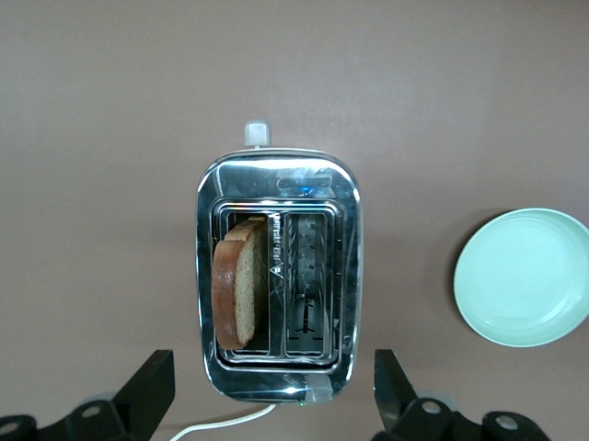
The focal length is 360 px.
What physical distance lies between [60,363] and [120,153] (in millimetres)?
345

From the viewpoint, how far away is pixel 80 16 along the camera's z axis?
1.538ft

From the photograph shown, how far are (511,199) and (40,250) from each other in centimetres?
68.1

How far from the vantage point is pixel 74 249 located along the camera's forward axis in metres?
0.522

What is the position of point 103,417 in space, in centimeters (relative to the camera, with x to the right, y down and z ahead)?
(-5.6, 5.6, 10.2)

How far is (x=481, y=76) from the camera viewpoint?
0.463m

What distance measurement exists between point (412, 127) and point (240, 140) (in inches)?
9.18

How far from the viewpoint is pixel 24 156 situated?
0.502 metres

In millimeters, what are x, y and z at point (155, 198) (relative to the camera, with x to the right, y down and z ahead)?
(-201, -36, 505)

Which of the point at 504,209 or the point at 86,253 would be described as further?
the point at 86,253

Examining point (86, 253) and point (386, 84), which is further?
point (86, 253)

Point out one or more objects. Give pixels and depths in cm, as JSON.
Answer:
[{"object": "chrome toaster", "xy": [275, 276], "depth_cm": 32.9}]

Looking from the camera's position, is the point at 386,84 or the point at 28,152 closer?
the point at 386,84

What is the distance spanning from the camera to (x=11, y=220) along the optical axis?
51.8 cm

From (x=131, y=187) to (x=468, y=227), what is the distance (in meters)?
0.479

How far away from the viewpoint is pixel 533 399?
0.535m

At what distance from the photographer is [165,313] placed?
0.534m

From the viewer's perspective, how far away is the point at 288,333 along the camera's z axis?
34.5 centimetres
